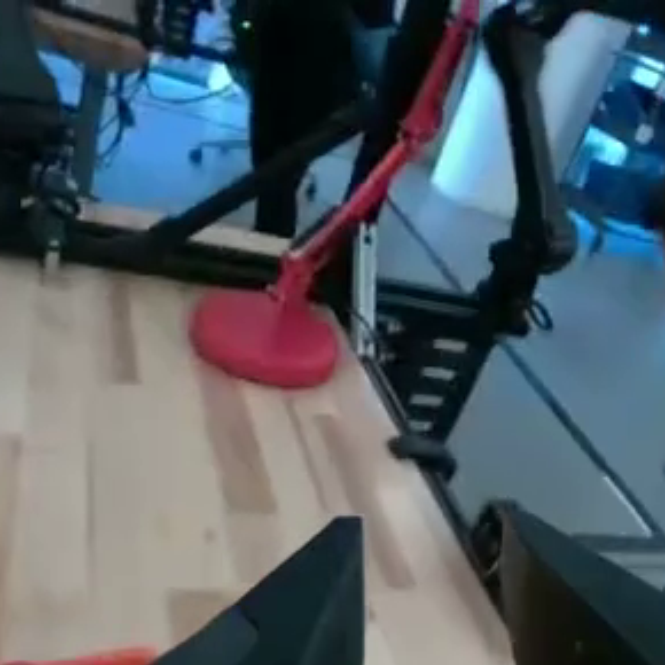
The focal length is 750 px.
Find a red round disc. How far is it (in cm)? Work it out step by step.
Location: (264, 335)
Edge pixels: (194, 320), (336, 356)
Apparent size = √((336 − 194)² + (356 − 320)²) = 146 px
Real size ≈ 13.9 cm
Depth = focal length × real size / apparent size = 750 × 13.9 / 146 = 71.4 cm
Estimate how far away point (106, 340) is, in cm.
66.6
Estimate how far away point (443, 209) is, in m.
4.282
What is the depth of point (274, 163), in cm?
80.1
